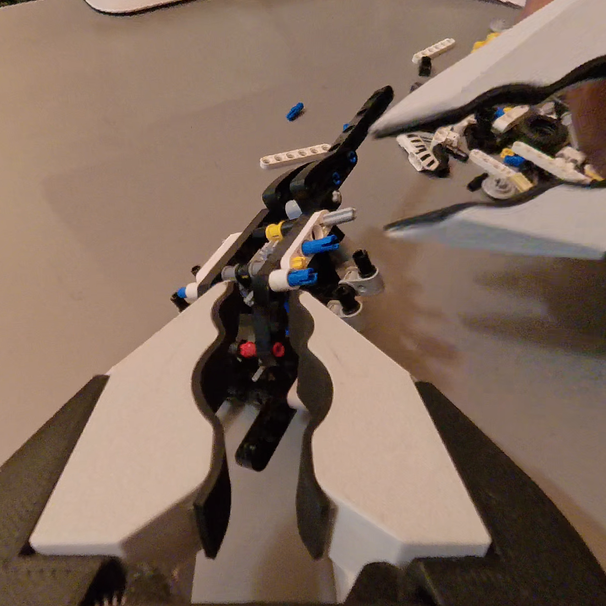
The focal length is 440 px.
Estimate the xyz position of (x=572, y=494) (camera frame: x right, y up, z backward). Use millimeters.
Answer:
(105, -76, -177)

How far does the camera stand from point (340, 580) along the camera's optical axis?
14.5 cm

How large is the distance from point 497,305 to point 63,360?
21.0 cm

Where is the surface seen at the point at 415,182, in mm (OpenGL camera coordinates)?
(67, 72, -284)

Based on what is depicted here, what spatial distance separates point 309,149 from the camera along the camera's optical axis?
0.289m

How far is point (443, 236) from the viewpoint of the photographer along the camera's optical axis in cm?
15.3

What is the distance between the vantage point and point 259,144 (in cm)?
29.6

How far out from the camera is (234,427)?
0.590 ft

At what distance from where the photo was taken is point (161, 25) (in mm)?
381

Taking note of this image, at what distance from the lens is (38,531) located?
6.0 centimetres

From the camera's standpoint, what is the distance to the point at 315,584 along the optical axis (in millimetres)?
149

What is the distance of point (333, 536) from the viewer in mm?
70

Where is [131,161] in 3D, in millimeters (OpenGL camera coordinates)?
(-107, 86, -276)
